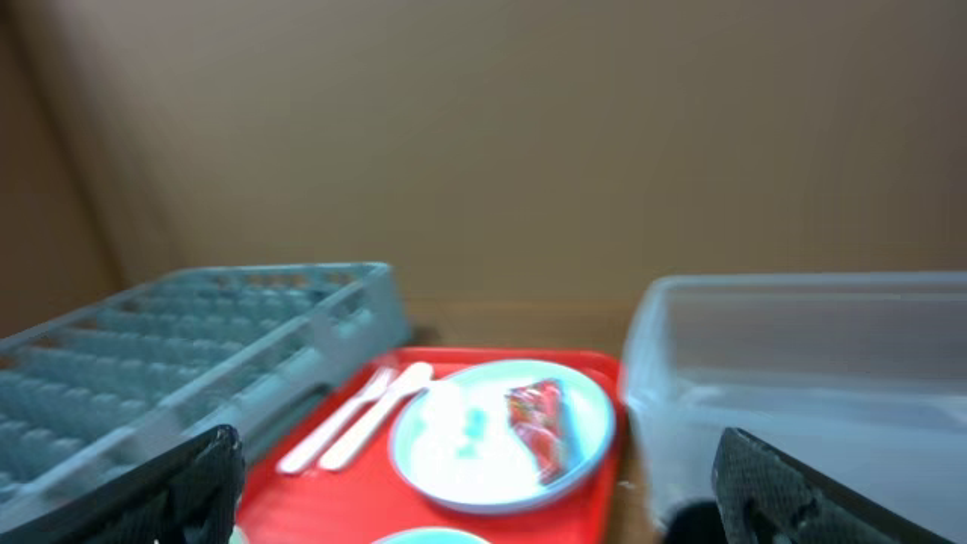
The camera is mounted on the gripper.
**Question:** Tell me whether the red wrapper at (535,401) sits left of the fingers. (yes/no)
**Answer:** No

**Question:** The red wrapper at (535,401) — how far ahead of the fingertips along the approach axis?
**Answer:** 283 mm

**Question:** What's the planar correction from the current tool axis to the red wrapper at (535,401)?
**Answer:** 49 mm to the right, then 221 mm down

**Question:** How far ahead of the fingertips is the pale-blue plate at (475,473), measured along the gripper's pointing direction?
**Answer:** 211 mm

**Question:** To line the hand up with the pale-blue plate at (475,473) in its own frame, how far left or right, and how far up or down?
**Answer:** 4 mm to the left, then 233 mm down

